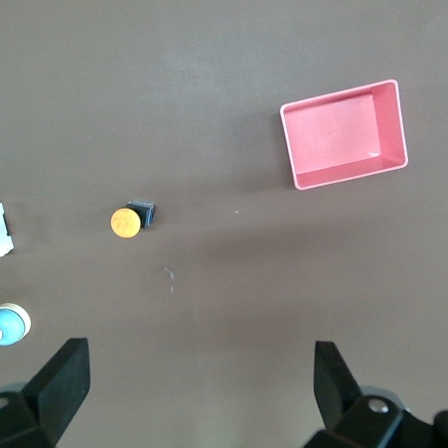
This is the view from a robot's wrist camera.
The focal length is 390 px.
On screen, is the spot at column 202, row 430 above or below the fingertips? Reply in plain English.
In the shot, the spot at column 202, row 430 is below the fingertips.
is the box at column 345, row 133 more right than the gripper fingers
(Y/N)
Y
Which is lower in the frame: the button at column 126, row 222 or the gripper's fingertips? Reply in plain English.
The gripper's fingertips are lower in the frame.
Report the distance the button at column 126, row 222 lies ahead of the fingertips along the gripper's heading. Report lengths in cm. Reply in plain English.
Ignoring sideways offset, the button at column 126, row 222 is ahead of the fingertips along the gripper's axis by 33.8 cm.
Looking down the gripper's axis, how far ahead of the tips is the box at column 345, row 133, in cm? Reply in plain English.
Looking down the gripper's axis, the fingertips are behind the box at column 345, row 133 by 39.2 cm.
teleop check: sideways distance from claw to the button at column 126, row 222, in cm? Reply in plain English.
Compared with the fingertips, the button at column 126, row 222 sits off to the side by 12.1 cm to the left.
